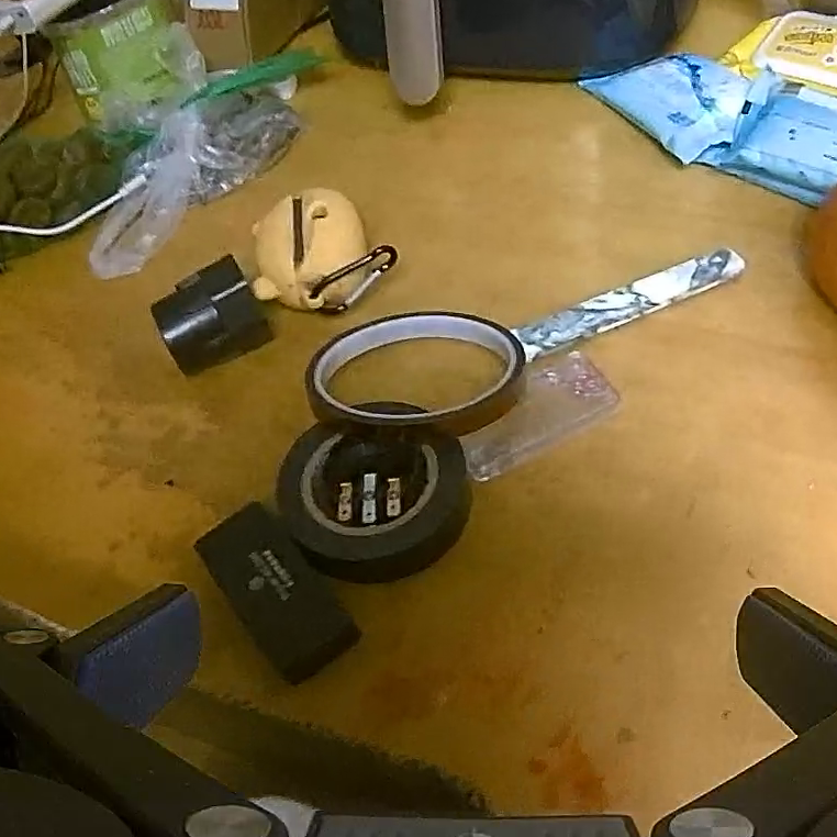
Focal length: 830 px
How far should the jaws open to grab the black tape roll located at 400,546?

0.073 m

